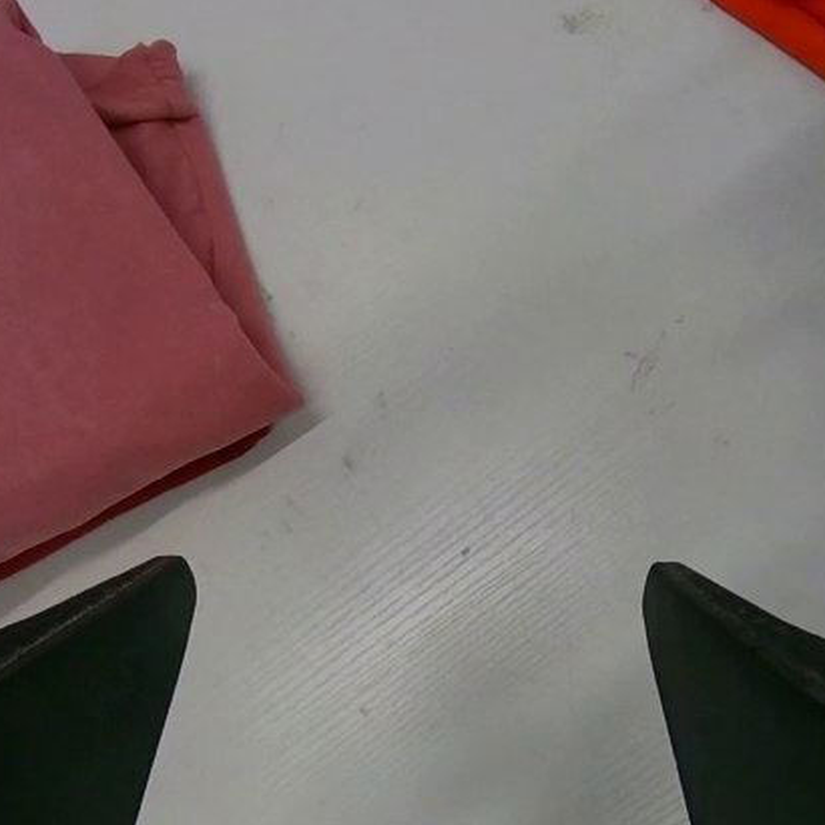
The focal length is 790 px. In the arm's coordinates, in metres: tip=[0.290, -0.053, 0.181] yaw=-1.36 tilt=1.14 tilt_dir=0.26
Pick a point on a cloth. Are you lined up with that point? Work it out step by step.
Cloth: at (45, 346)
Going straight down, the gripper lands at: (482, 637)
Offset right in the picture ≈ -0.160 m
Offset up in the picture ≈ 0.104 m
Picture right, in the arm's axes = (cos(yaw), sin(yaw)) = (cos(-1.36), sin(-1.36)) = (0.209, -0.978)
Picture up, in the arm's axes = (-sin(yaw), cos(yaw)) = (0.978, 0.209)
Move = offset right × picture right + offset up × picture up = -0.160 × (0.209, -0.978) + 0.104 × (0.978, 0.209) = (0.068, 0.178) m
Target = tip + move = (0.290, -0.053) + (0.068, 0.178) = (0.358, 0.125) m
Distance to move = √(0.068² + 0.178²) = 0.191 m
Lined up (within 0.02 m)? 0.191 ≥ 0.02, so no
